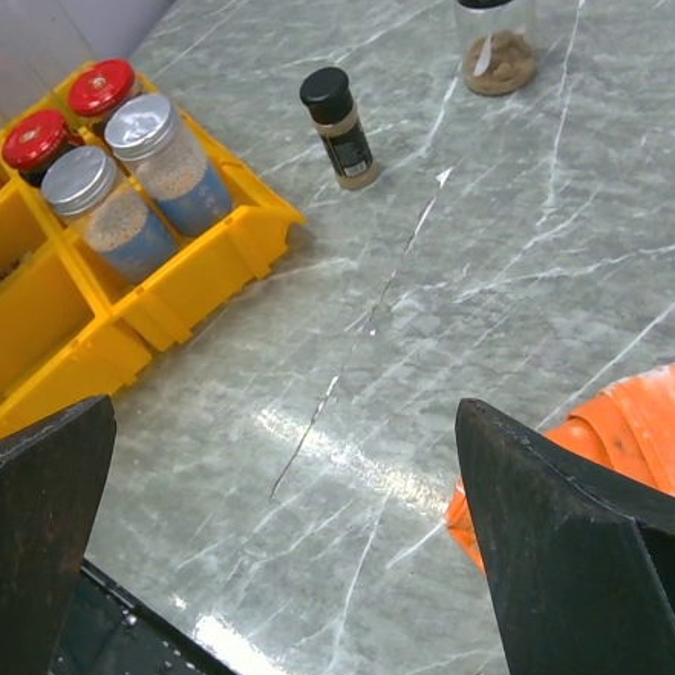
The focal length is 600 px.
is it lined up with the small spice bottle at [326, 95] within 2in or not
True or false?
False
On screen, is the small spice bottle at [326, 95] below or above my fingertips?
The small spice bottle at [326, 95] appears above the fingertips in the 2D image.
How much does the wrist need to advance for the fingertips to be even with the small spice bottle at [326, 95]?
Roughly 364mm ahead of the tips.
